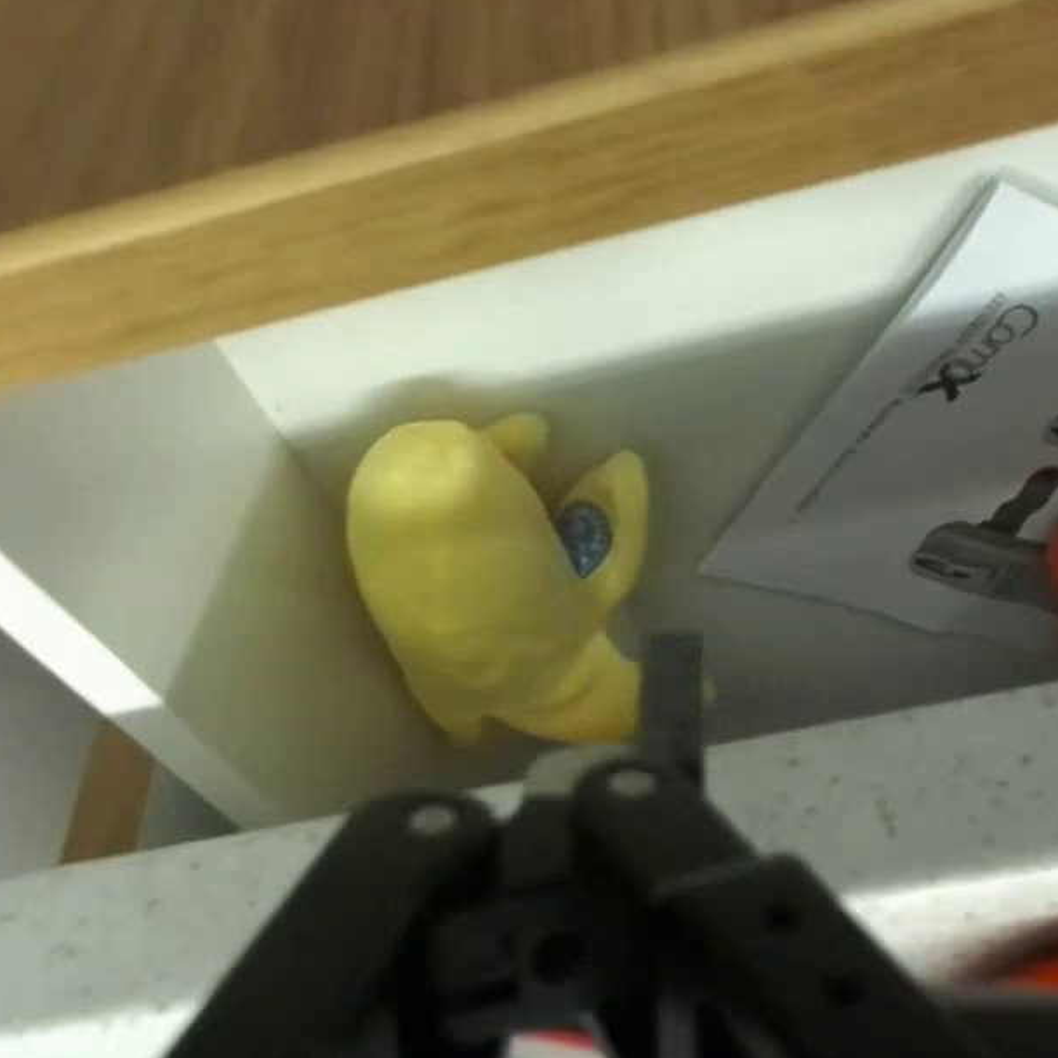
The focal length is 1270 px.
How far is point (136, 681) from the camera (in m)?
0.22
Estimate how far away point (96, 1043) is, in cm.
18.9
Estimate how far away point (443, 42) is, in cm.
13.2
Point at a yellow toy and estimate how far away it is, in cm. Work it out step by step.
Pixel: (494, 574)
Endpoints: (493, 718), (498, 423)
Size in pixels = sqrt((498 - 493)^2 + (718 - 423)^2) = 295 px
Actual size: about 7.2 cm
Depth = focal length * actual size / size in pixels = 1270 * 7.2 / 295 = 31.0 cm
